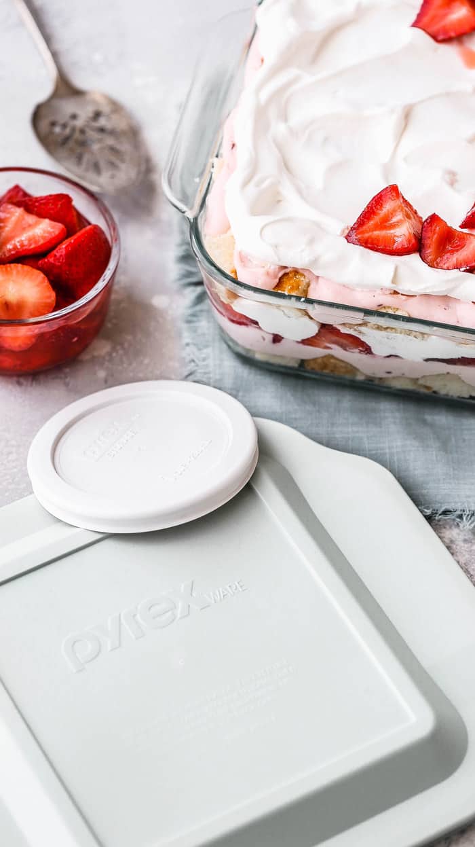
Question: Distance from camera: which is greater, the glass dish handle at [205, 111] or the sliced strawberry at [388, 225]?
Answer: Comparing the sliced strawberry at [388, 225] and the glass dish handle at [205, 111], the more distant object is the glass dish handle.

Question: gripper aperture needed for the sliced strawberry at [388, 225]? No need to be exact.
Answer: Measured across, the sliced strawberry at [388, 225] comes to 39 mm.

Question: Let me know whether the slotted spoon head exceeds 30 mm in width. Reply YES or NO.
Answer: YES

